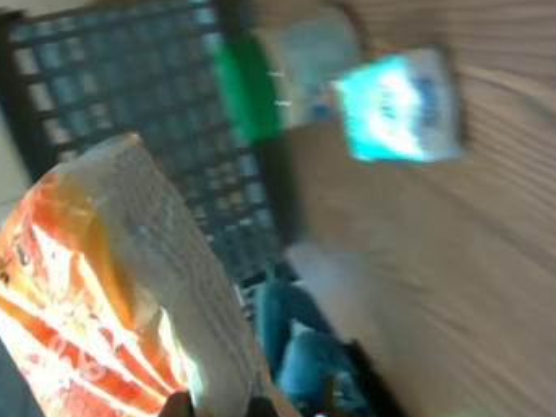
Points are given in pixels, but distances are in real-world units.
The point at (355, 39) lies at a distance from the point at (514, 263) of about 0.160 meters.
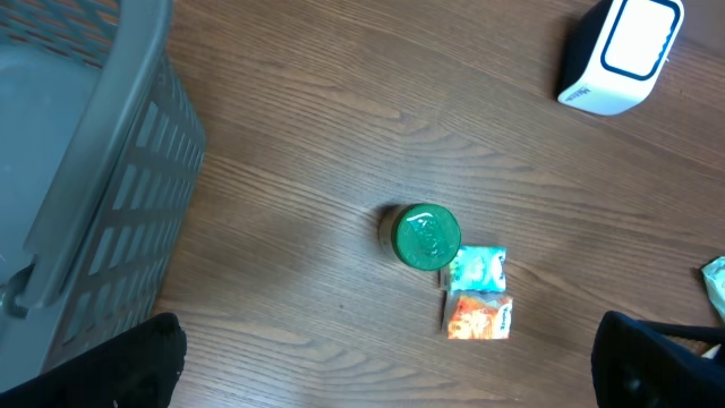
The point at (327, 246) lies at a distance from the point at (480, 60) of about 0.298 meters.
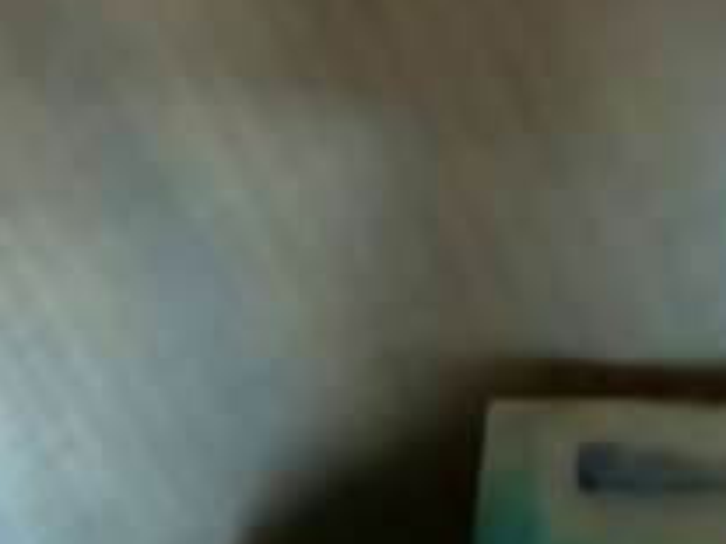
The point at (657, 124) lies at a distance from the point at (43, 229) of about 0.053 meters.
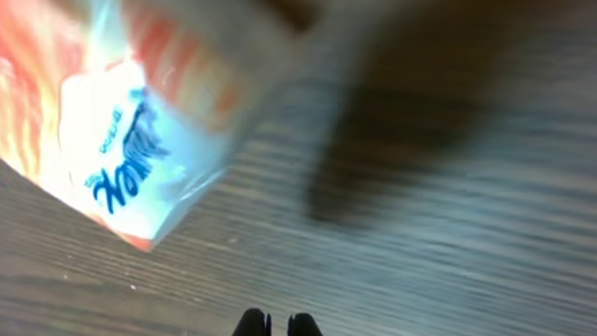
The point at (281, 203) lies at a distance from the point at (61, 335) of about 0.155 meters.
